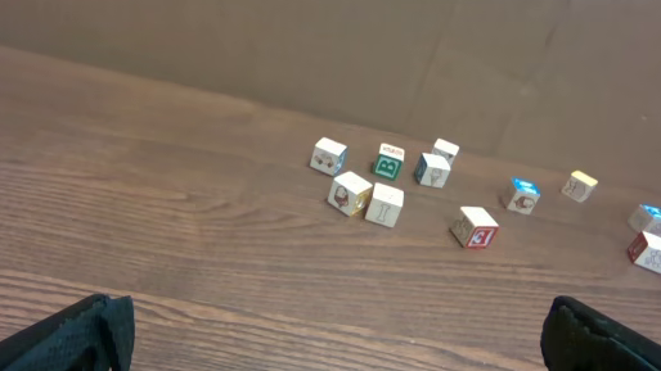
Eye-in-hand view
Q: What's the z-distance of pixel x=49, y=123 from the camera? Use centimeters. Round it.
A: Maybe 43 cm.
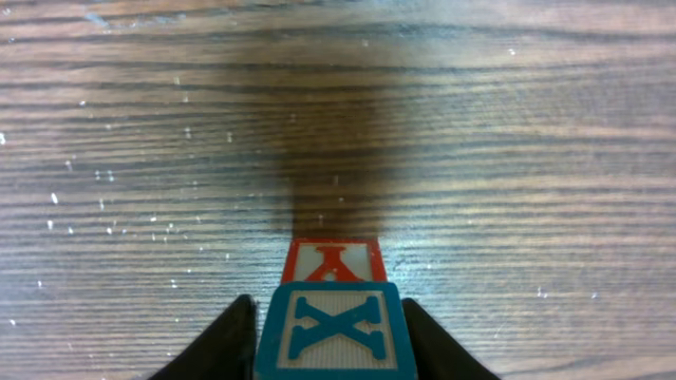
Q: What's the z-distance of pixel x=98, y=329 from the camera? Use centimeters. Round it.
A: Maybe 13 cm.
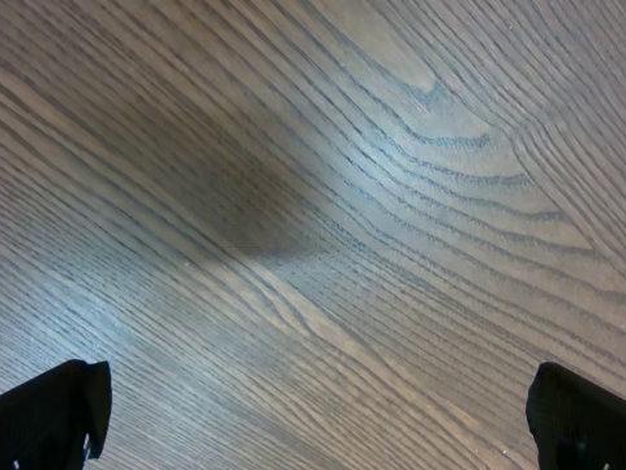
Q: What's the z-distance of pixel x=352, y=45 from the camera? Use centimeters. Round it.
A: Maybe 19 cm.
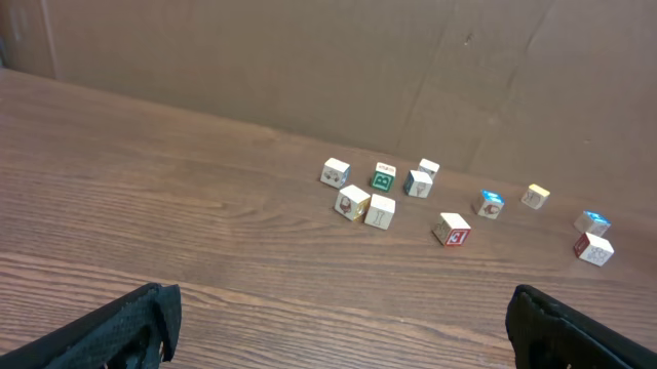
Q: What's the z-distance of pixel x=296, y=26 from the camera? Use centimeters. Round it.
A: Maybe 53 cm.
